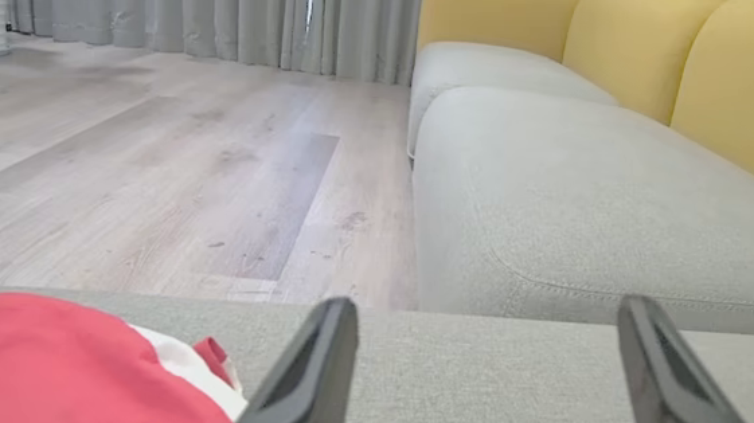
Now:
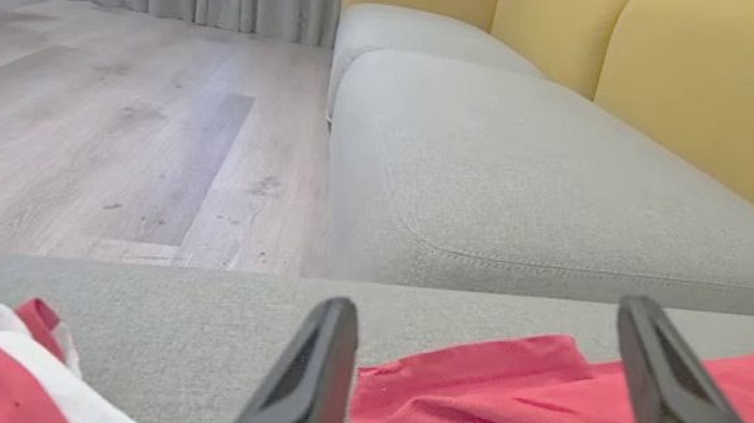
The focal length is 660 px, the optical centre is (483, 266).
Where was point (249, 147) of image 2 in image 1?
[335, 184]
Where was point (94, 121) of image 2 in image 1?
[195, 165]
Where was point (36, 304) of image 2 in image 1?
[209, 342]
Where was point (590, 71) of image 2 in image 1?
[666, 97]
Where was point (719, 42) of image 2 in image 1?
out of view
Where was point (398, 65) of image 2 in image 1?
[478, 101]
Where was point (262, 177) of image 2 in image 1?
[349, 213]
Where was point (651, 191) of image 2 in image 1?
[738, 217]
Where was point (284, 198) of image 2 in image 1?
[370, 232]
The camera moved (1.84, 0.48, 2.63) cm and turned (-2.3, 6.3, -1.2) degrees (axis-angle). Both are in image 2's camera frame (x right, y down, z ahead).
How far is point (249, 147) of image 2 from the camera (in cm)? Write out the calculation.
In image 1: (335, 184)
Lens distortion: small
With the camera's turn undone = (335, 184) rotated by (2.3, -6.3, 1.2) degrees = (257, 150)
Shift in x = 257 - 249 = 8 px, too small to triangulate
Estimated depth ≈ 171.2 cm
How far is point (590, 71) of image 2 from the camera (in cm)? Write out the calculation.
In image 1: (666, 97)
Lens distortion: small
With the camera's turn undone = (666, 97) rotated by (2.3, -6.3, 1.2) degrees = (595, 76)
Shift in x = 595 - 590 = 5 px, too small to triangulate
Estimated depth ≈ 168.4 cm
